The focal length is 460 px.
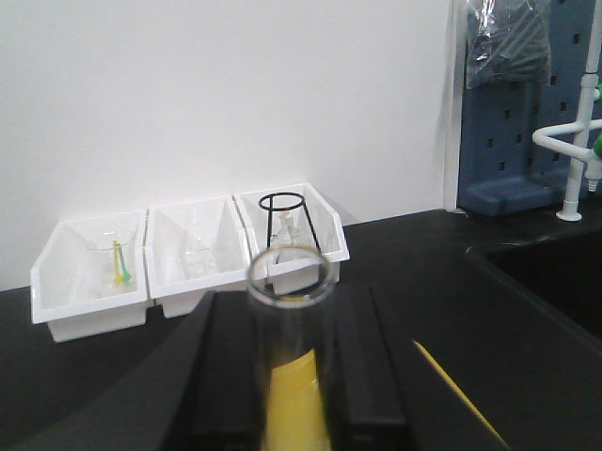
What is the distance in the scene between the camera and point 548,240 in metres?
0.878

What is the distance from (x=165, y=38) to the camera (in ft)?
2.573

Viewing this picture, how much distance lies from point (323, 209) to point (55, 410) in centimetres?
48.8

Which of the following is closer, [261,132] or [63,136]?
[63,136]

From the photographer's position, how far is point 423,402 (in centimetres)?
7.7

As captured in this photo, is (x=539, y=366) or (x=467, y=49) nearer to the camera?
(x=539, y=366)

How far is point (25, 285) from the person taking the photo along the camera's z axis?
0.859m

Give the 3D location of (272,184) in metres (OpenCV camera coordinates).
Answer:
(-0.042, -0.047, 0.925)

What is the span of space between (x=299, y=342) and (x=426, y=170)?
964mm

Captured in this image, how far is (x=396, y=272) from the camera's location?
80.3 cm

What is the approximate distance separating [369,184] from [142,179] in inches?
17.94

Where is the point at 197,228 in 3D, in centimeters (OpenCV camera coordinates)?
(-18.6, 4.0, 89.8)

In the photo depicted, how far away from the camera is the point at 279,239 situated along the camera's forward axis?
81.9 centimetres

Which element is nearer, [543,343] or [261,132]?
[543,343]

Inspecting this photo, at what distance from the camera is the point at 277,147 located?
90.2 centimetres

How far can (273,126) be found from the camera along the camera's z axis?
0.885 m

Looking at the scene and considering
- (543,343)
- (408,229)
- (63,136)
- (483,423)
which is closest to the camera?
(483,423)

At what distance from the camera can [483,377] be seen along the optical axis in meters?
0.566

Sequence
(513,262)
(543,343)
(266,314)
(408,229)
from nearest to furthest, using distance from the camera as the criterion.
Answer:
1. (266,314)
2. (543,343)
3. (513,262)
4. (408,229)

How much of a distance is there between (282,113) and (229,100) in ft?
0.337

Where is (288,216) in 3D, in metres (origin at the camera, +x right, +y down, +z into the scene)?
(-0.009, 0.015, 0.808)

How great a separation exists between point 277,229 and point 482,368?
384 mm

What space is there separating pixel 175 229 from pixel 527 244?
65.6 cm
